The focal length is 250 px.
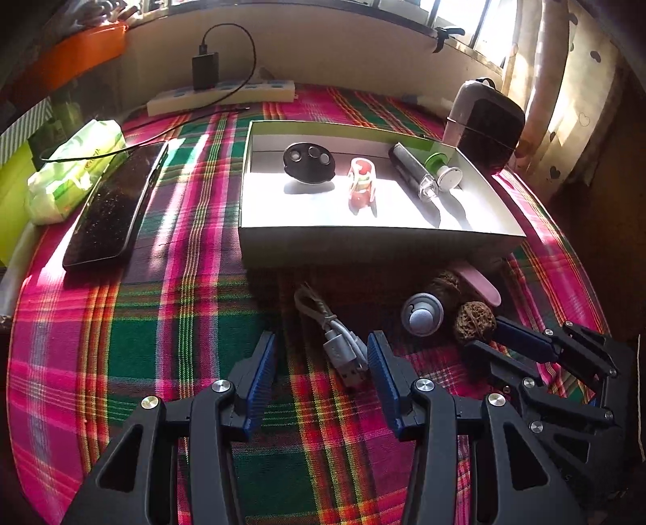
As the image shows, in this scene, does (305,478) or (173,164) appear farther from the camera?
(173,164)

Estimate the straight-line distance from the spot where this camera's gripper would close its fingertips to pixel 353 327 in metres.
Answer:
0.02

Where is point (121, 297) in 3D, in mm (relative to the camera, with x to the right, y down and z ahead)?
(-133, 15, 124)

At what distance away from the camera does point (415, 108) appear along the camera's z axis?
43.0 cm

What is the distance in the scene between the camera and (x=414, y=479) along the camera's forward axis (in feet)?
0.14

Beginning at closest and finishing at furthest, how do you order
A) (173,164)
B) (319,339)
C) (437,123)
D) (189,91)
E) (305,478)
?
1. (305,478)
2. (319,339)
3. (173,164)
4. (189,91)
5. (437,123)

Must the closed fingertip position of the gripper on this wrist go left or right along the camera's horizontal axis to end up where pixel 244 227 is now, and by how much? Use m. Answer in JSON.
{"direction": "left", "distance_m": 0.040}

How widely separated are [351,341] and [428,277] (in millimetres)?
68

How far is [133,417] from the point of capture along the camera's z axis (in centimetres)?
5.2

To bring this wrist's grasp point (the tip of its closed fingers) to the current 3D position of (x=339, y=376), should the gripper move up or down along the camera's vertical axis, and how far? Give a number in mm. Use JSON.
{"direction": "down", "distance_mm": 19}

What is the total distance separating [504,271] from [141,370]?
11.63 inches

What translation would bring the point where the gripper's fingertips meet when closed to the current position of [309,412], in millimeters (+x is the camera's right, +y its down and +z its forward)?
(-6, 35, -19)

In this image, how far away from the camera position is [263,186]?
0.19 meters

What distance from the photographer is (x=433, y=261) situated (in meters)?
0.18

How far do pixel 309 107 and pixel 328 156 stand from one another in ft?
0.66

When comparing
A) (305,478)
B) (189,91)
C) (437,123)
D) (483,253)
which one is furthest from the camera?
(437,123)

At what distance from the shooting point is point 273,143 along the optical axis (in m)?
0.22

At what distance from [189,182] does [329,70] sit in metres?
0.43

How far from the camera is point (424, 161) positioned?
0.857ft

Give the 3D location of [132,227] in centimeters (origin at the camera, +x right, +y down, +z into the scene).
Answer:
(-14.1, -3.4, 14.2)

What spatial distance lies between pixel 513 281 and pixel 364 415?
189 millimetres

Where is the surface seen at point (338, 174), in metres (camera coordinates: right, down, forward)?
(0.015, -0.094, 0.220)

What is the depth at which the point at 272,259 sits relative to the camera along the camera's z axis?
0.15m

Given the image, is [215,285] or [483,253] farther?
[483,253]

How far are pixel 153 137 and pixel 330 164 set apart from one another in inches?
9.68

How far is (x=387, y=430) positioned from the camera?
110 mm

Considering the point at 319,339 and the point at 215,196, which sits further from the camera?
the point at 215,196
